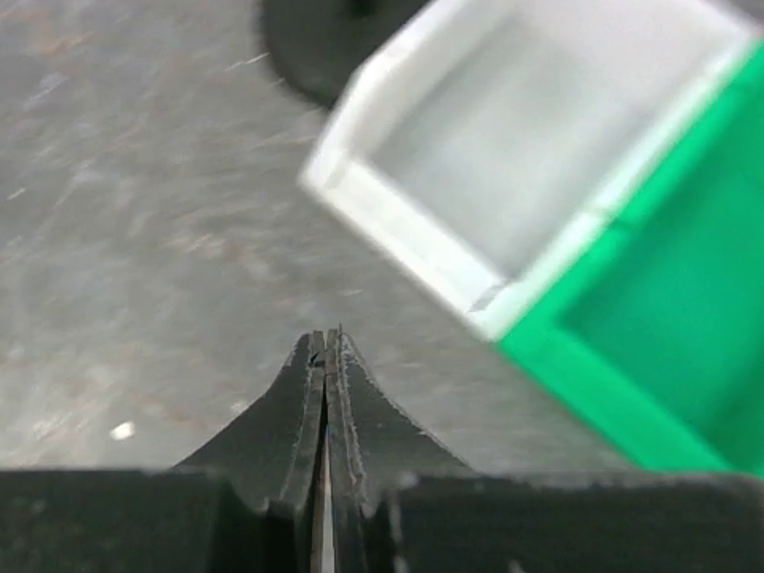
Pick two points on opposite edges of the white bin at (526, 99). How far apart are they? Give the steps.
Real size ≈ 11.9 cm
Edges: (421, 14), (630, 190)
Size in the image = √((630 - 421)² + (190 - 14)²) = 273 px
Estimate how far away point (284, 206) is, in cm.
36.0
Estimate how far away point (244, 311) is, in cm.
34.2
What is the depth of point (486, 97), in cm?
38.1
